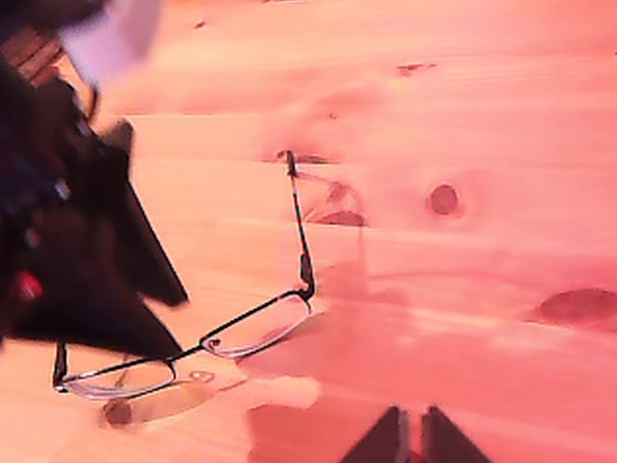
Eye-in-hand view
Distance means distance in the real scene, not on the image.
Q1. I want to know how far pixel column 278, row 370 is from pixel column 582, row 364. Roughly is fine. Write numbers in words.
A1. one hundred thirty-nine millimetres

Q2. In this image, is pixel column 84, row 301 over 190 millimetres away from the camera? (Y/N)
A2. Y

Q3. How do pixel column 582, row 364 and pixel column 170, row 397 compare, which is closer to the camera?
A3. pixel column 582, row 364

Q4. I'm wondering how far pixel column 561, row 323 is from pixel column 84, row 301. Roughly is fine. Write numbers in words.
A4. one hundred eighty-three millimetres

